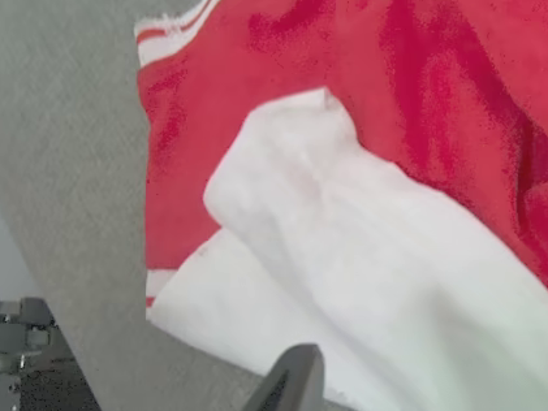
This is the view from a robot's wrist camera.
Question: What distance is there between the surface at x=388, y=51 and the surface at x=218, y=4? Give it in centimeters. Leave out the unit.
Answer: 8.2

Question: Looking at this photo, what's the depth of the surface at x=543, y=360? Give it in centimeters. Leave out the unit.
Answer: 13.2

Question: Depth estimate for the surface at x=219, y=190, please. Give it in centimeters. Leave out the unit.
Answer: 19.3

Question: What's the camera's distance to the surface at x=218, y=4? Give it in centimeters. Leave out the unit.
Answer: 24.2

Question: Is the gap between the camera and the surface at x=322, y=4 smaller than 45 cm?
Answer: yes

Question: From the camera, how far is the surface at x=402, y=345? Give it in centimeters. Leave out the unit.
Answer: 15.2

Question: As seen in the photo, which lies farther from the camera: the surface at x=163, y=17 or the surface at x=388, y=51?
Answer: surface at x=163, y=17

